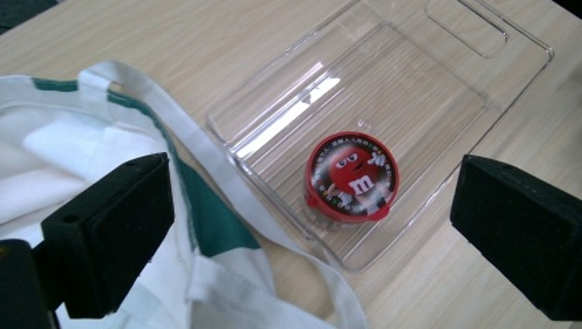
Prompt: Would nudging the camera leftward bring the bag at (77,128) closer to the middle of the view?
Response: yes

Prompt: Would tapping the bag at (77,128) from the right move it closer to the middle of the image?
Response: no

